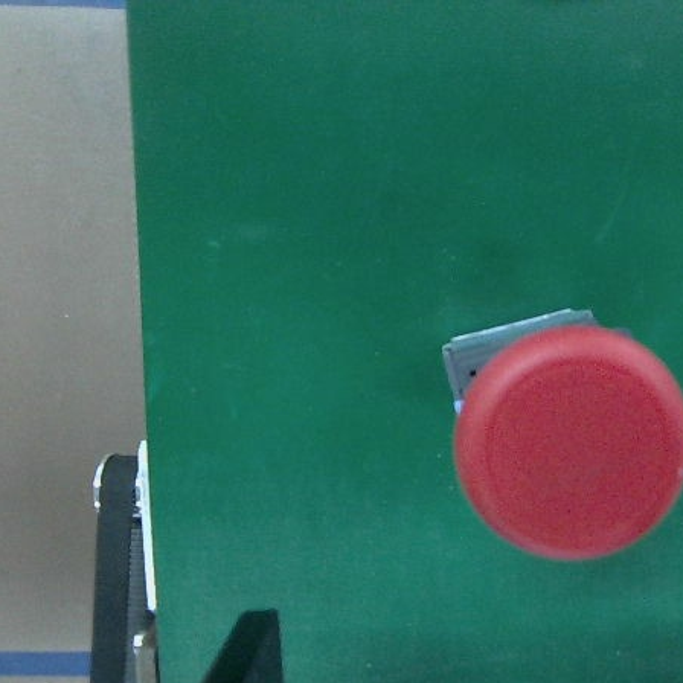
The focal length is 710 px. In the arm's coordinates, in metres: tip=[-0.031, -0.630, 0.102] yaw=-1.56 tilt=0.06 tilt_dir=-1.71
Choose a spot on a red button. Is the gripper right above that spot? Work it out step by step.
Red button: pixel (575, 441)
Where the gripper would land: (475, 565)
Gap right in the image ≈ 0.014 m
Gap up in the image ≈ 0.045 m
Image right, in the arm's axes = (cos(yaw), sin(yaw)) = (cos(-1.56), sin(-1.56)) = (0.011, -1.000)
Image up, in the arm's axes = (-sin(yaw), cos(yaw)) = (1.000, 0.011)
Move = gap right · image right + gap up · image up = 0.014 · (0.011, -1.000) + 0.045 · (1.000, 0.011) = (0.045, -0.014) m
Target = tip + move = (-0.031, -0.630) + (0.045, -0.014) = (0.014, -0.644) m
Length of the move = √(0.045² + (-0.014)²) = 0.047 m
Lined up (within 0.02 m)? 0.047 ≥ 0.02, so no
